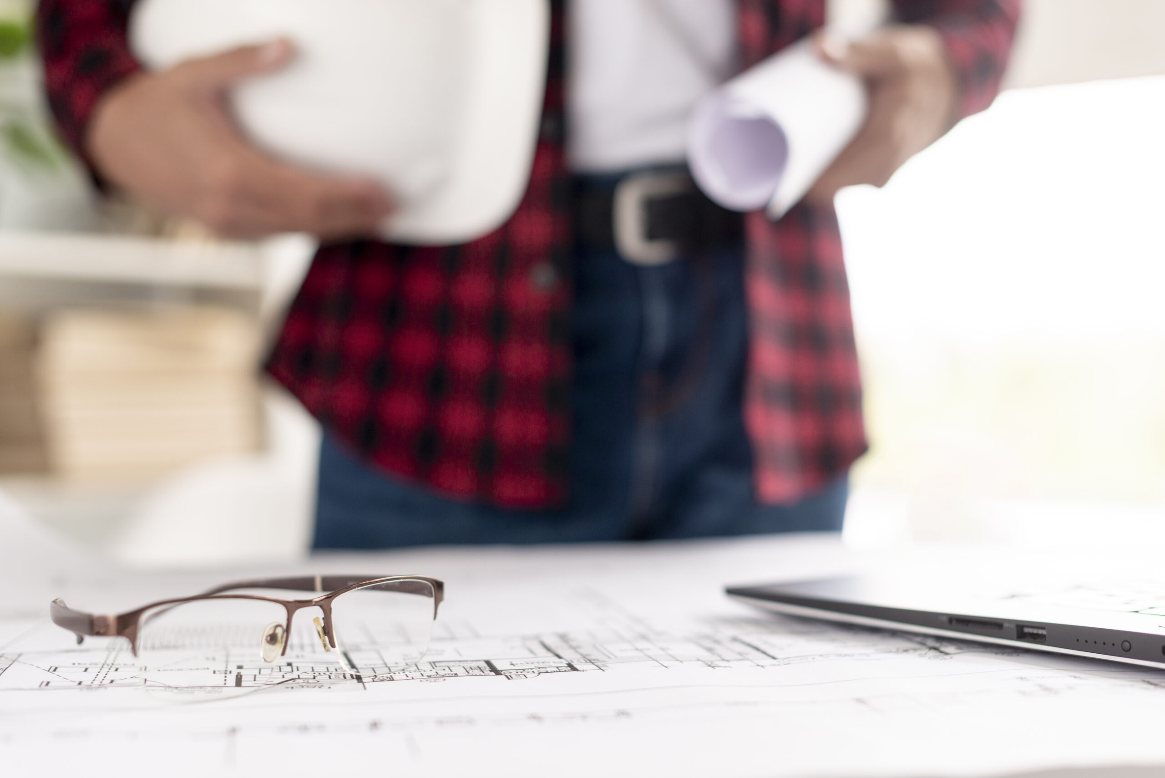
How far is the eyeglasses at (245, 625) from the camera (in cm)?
31.6
